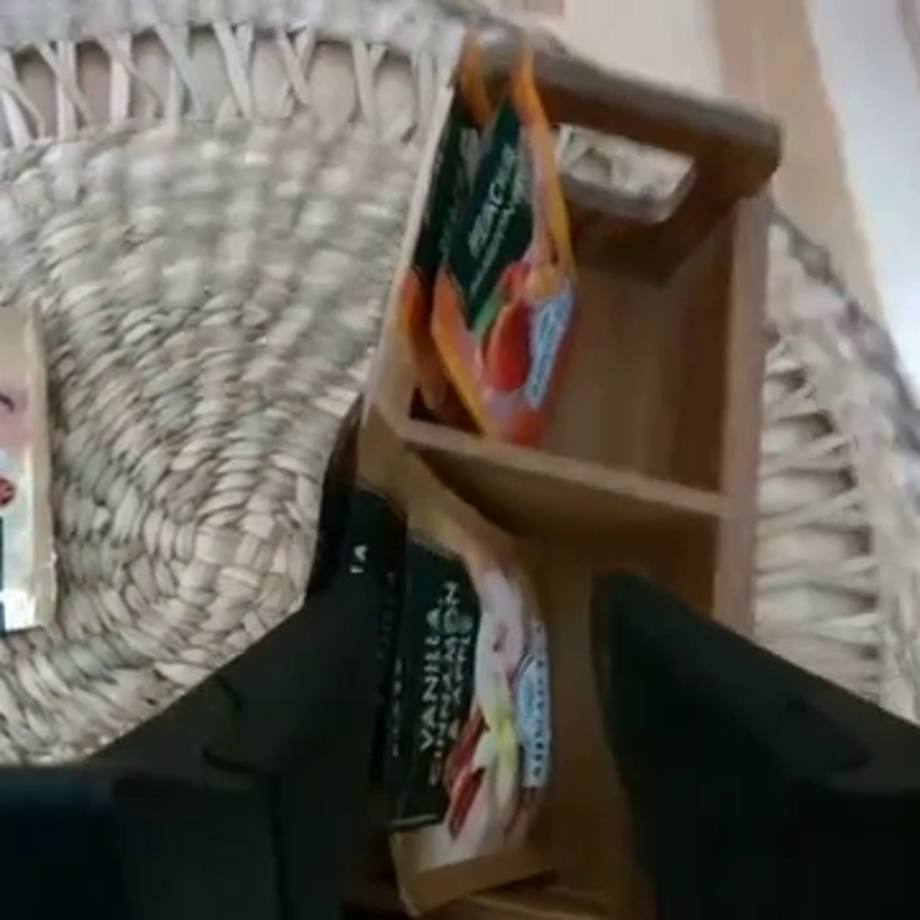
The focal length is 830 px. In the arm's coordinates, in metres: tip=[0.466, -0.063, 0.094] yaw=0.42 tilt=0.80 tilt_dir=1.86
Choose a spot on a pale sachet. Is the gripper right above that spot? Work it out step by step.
Pale sachet: at (471, 704)
Spot straight below the gripper: (453, 658)
Offset right in the picture ≈ 0.004 m
Offset up in the picture ≈ -0.005 m
Picture right, in the arm's axes = (cos(yaw), sin(yaw)) = (cos(0.42), sin(0.42)) = (0.913, 0.408)
Picture up, in the arm's axes = (-sin(yaw), cos(yaw)) = (-0.408, 0.913)
Move = offset right · picture right + offset up · picture up = 0.004 · (0.913, 0.408) + (-0.005) · (-0.408, 0.913) = (0.006, -0.003) m
New position = tip + move = (0.466, -0.063) + (0.006, -0.003) = (0.472, -0.066) m
Length of the move = √(0.006² + (-0.003)²) = 0.007 m
Lined up (within 0.02 m)? 0.007 < 0.02, so yes
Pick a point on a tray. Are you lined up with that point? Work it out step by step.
Tray: at (691, 448)
Spot straight below the gripper: (453, 658)
Offset right in the picture ≈ 0.056 m
Offset up in the picture ≈ 0.052 m
Picture right, in the arm's axes = (cos(yaw), sin(yaw)) = (cos(0.42), sin(0.42)) = (0.913, 0.408)
Picture up, in the arm's axes = (-sin(yaw), cos(yaw)) = (-0.408, 0.913)
Move = offset right · picture right + offset up · picture up = 0.056 · (0.913, 0.408) + 0.052 · (-0.408, 0.913) = (0.030, 0.070) m
New position = tip + move = (0.466, -0.063) + (0.030, 0.070) = (0.496, 0.007) m
Length of the move = √(0.030² + 0.070²) = 0.076 m
Lined up (within 0.02 m)? 0.076 ≥ 0.02, so no
